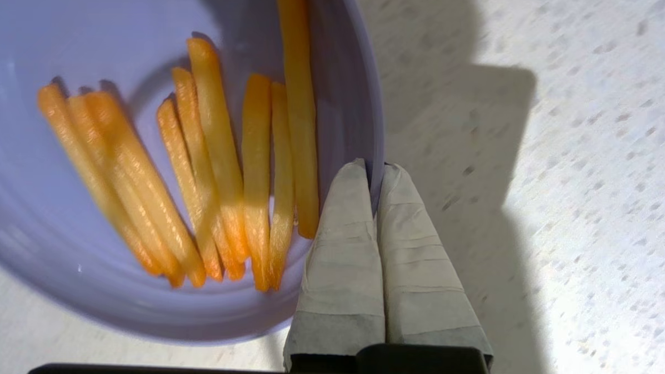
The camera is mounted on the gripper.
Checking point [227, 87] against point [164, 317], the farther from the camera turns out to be point [164, 317].
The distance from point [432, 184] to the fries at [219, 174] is 4 inches.
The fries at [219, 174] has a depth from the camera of 6 inches.
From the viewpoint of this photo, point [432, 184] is 6 inches away.
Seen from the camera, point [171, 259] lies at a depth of 7 inches.
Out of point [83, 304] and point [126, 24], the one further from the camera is point [83, 304].
